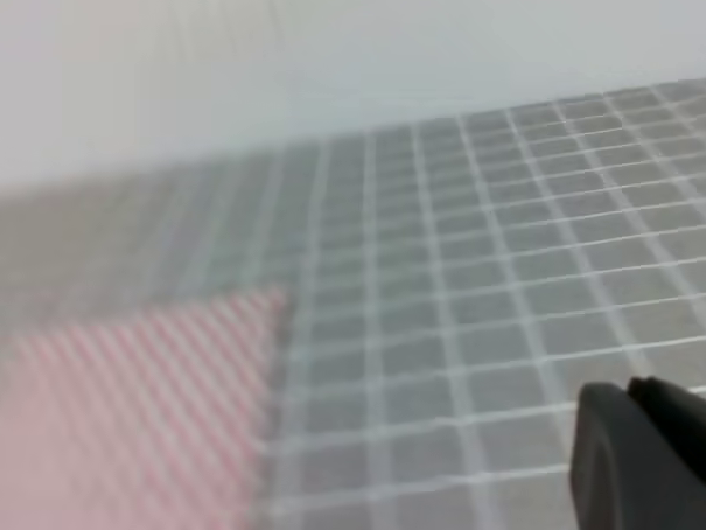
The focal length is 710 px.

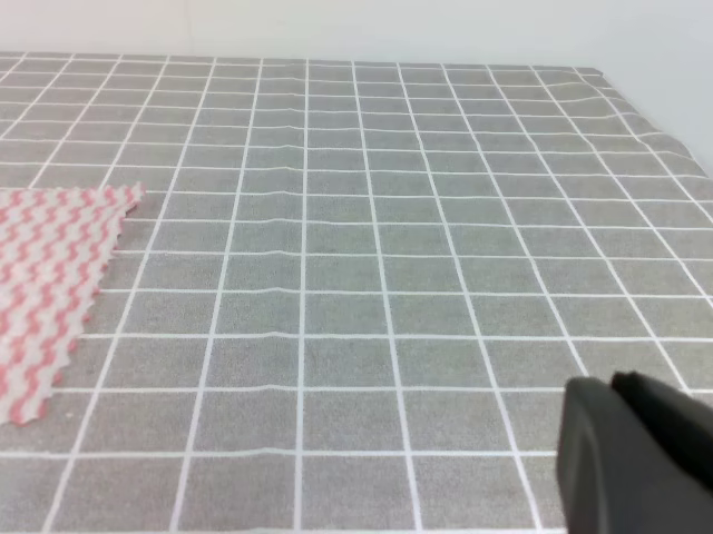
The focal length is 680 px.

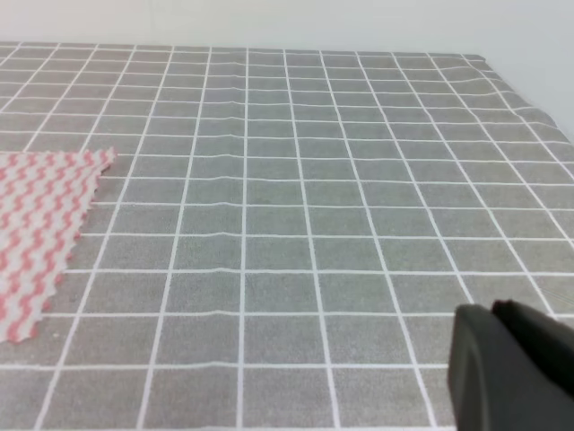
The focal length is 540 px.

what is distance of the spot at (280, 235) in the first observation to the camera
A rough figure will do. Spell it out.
Twenty-three inches
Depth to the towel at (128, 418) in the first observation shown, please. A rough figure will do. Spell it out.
Seventeen inches
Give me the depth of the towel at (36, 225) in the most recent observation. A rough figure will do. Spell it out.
Fourteen inches
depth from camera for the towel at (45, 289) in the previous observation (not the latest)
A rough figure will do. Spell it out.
Fourteen inches
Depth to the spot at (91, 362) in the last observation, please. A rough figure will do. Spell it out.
Eleven inches
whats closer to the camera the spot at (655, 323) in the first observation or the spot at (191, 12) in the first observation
The spot at (655, 323) in the first observation
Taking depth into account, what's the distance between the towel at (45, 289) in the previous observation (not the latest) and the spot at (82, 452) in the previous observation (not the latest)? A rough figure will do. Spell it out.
Five inches
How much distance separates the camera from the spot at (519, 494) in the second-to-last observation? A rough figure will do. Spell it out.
Eleven inches
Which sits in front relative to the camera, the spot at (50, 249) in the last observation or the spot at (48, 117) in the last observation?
The spot at (50, 249) in the last observation
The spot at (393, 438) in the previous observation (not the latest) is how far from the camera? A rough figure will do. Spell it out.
Twelve inches
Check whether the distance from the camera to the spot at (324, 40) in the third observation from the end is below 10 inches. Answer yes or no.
No
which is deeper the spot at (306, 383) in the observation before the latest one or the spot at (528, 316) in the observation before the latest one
The spot at (528, 316) in the observation before the latest one
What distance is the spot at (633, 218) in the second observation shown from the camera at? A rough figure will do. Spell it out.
Eighteen inches
